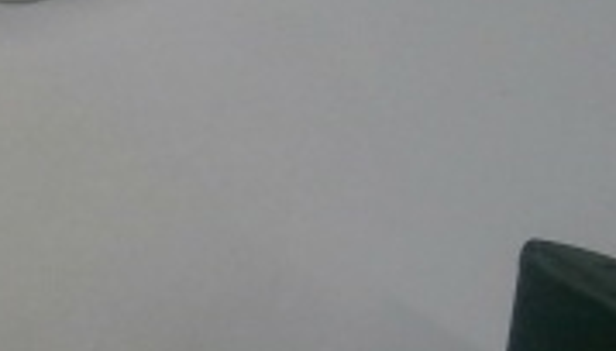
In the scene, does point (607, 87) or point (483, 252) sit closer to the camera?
point (483, 252)

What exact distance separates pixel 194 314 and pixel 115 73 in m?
0.085

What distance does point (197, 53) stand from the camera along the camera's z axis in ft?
0.702

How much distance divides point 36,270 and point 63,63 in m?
0.076

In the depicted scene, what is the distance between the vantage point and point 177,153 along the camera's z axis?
0.601ft

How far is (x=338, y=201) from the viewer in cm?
17.7

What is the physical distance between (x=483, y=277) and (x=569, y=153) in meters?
0.050

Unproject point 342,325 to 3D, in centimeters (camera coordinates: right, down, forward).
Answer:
(0.6, 3.0, 15.2)

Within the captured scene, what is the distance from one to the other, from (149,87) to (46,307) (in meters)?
0.076

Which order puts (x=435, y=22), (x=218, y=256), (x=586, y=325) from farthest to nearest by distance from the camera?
1. (x=435, y=22)
2. (x=218, y=256)
3. (x=586, y=325)

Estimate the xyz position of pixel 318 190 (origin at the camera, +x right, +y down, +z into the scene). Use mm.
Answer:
(2, 4, 179)

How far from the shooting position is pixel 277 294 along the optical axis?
155 mm

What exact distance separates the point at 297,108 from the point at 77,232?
69mm

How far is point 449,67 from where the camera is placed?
220 millimetres

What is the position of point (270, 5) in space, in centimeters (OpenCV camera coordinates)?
(-1.3, -5.2, 23.6)

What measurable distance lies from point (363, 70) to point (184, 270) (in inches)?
3.39

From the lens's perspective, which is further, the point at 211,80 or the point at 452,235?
the point at 211,80

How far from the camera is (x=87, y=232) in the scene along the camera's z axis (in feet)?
0.529

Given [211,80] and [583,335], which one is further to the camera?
[211,80]

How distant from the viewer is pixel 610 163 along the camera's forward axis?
0.649ft

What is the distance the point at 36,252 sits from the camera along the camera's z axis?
0.509 ft

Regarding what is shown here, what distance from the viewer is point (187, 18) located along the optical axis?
8.93 inches

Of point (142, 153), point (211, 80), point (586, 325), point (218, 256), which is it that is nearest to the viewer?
point (586, 325)
